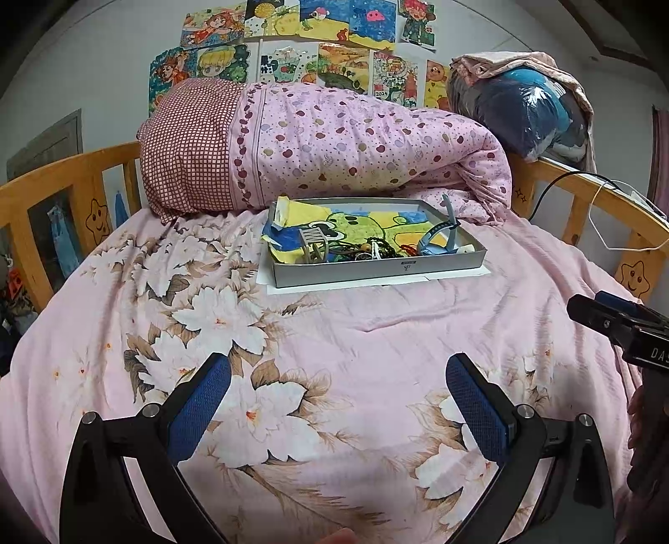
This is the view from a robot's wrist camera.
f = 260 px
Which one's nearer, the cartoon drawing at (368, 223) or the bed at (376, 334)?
The bed
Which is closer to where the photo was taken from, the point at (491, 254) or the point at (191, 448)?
The point at (191, 448)
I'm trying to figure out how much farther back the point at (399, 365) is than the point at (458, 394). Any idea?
13.6 centimeters
